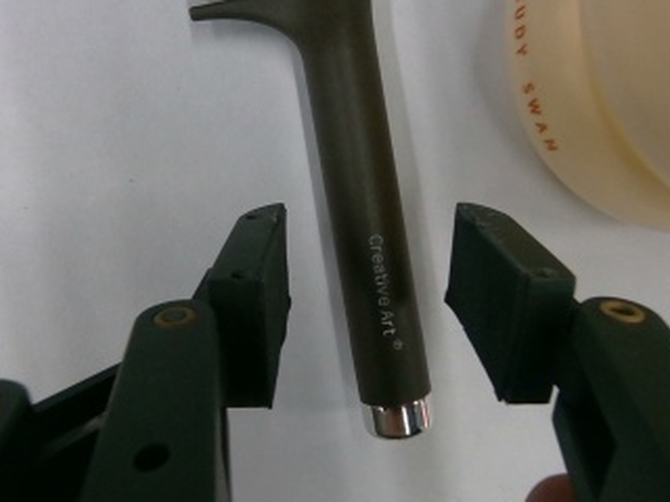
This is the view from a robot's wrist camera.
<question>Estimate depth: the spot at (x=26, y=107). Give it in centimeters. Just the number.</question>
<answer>11.8</answer>
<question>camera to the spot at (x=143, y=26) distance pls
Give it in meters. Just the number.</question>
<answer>0.118</answer>
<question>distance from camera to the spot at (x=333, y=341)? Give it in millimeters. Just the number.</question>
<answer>131</answer>
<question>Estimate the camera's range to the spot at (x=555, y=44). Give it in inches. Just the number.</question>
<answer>3.8</answer>
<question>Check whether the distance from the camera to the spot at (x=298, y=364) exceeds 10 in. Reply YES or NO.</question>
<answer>NO</answer>
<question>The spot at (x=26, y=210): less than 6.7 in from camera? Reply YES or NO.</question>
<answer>YES</answer>
